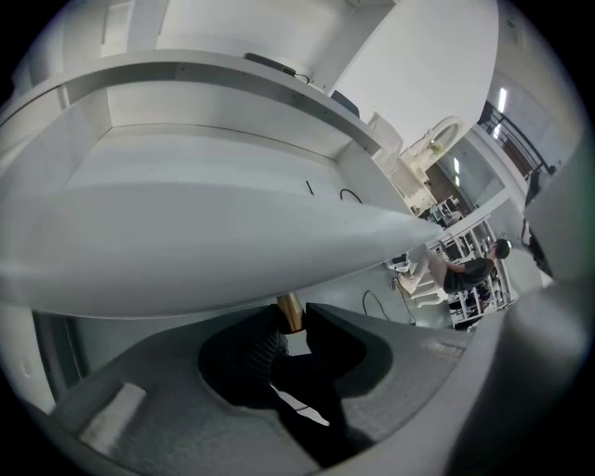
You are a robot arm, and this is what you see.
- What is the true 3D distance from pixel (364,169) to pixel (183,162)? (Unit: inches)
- That's roughly 14.2 in.
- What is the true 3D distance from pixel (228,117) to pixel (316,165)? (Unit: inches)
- That's roughly 7.9 in.
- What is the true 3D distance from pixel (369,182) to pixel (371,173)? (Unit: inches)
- That's roughly 0.9 in.
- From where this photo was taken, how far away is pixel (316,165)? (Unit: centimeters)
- Pixel (316,165) sits about 29.0 cm away.
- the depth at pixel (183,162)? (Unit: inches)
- I'd estimate 5.6 in.
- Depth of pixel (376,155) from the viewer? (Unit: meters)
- Its depth is about 0.302 m.
